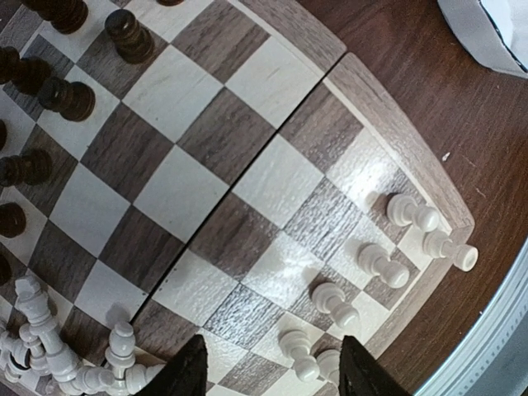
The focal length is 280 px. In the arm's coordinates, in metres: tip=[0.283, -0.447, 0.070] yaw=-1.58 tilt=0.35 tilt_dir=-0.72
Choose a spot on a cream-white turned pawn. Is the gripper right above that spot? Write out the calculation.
Cream-white turned pawn: at (374, 261)
Spot straight below the gripper: (257, 305)
Error right in the image ≈ 0.056 m
Error up in the image ≈ 0.021 m
Image right, in the arm's axes = (cos(yaw), sin(yaw)) = (cos(-1.58), sin(-1.58)) = (-0.009, -1.000)
Image up, in the arm's axes = (-sin(yaw), cos(yaw)) = (1.000, -0.009)
Move = error right × image right + error up × image up = 0.056 × (-0.009, -1.000) + 0.021 × (1.000, -0.009) = (0.020, -0.056) m
Target = tip + move = (0.283, -0.447) + (0.020, -0.056) = (0.303, -0.503) m
Length of the move = √(0.020² + (-0.056)²) = 0.059 m
Lined up (within 0.02 m)? 0.059 ≥ 0.02, so no
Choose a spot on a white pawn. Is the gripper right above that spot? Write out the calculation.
White pawn: at (294, 344)
Spot straight below the gripper: (257, 305)
Error right in the image ≈ 0.017 m
Error up in the image ≈ -0.022 m
Image right, in the arm's axes = (cos(yaw), sin(yaw)) = (cos(-1.58), sin(-1.58)) = (-0.009, -1.000)
Image up, in the arm's axes = (-sin(yaw), cos(yaw)) = (1.000, -0.009)
Move = error right × image right + error up × image up = 0.017 × (-0.009, -1.000) + (-0.022) × (1.000, -0.009) = (-0.022, -0.017) m
Target = tip + move = (0.283, -0.447) + (-0.022, -0.017) = (0.261, -0.464) m
Length of the move = √((-0.022)² + (-0.017)²) = 0.028 m
Lined up (within 0.02 m)? 0.028 ≥ 0.02, so no
